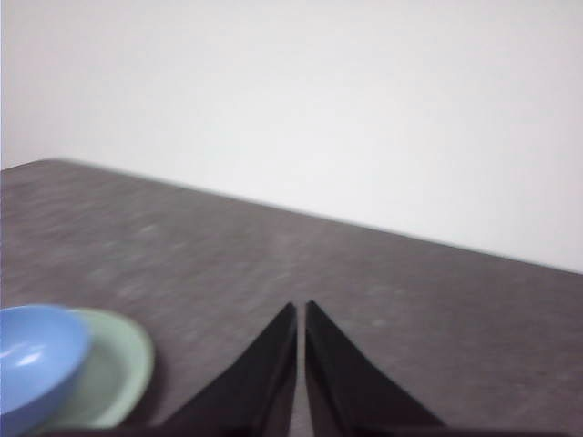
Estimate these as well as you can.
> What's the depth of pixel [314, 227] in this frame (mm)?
770 mm.
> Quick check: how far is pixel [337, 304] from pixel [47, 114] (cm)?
I get 80.9 cm.
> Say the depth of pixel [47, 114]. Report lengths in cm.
About 93.5 cm.
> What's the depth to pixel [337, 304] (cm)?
I'd estimate 55.4 cm.
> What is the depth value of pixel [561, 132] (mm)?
Depth: 632 mm.
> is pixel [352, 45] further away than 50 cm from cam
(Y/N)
Y
